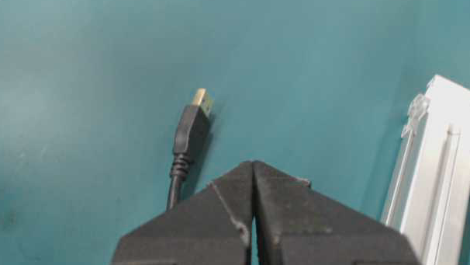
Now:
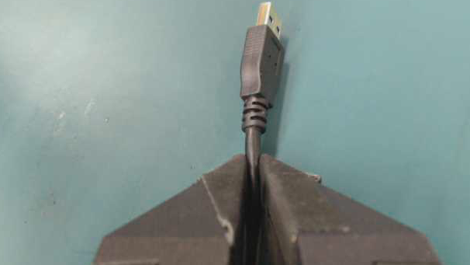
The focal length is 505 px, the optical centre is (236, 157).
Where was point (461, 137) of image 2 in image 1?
hidden
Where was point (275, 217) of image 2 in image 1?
on the gripper
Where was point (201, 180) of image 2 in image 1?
moved
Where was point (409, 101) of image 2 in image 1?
hidden
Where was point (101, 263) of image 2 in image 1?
on the gripper
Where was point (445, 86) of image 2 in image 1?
hidden
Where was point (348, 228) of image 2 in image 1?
on the gripper
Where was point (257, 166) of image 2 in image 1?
moved
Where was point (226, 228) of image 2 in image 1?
on the gripper
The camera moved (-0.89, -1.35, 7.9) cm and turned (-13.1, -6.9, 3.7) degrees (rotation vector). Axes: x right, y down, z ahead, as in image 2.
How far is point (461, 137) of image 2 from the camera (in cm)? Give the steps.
In image 1: hidden, so can't triangulate
Estimated depth: about 15.2 cm
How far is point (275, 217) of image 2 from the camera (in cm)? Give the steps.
In image 1: it moves with the camera, so can't triangulate
Estimated depth: about 10.7 cm
